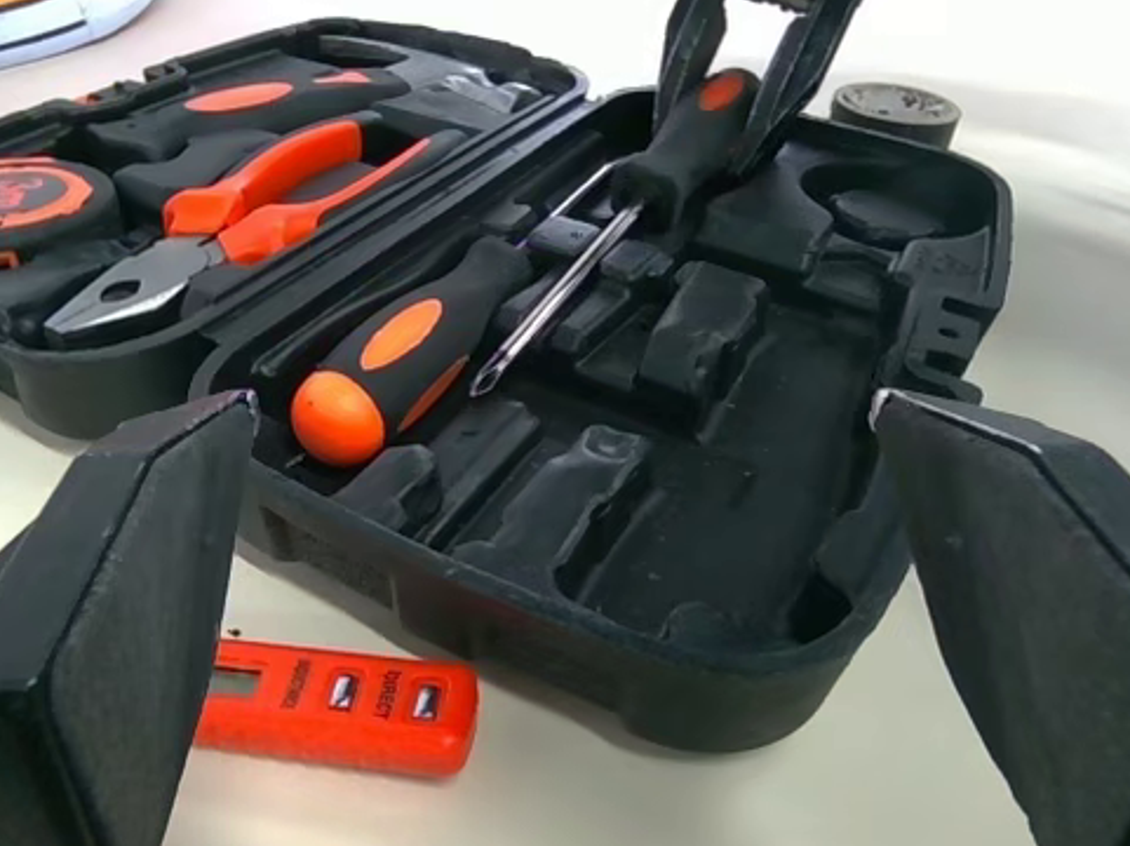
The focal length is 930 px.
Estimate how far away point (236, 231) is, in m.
0.24
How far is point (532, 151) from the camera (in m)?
0.28
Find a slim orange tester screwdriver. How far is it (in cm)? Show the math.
Position in the image: (301, 703)
Opposite edges: (331, 764), (344, 652)
Apparent size = √((344 − 331)² + (764 − 652)²) = 113 px
True size ≈ 1.7 cm
Depth = focal length × true size / apparent size = 930 × 1.7 / 113 = 14.0 cm
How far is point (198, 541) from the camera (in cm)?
8.5
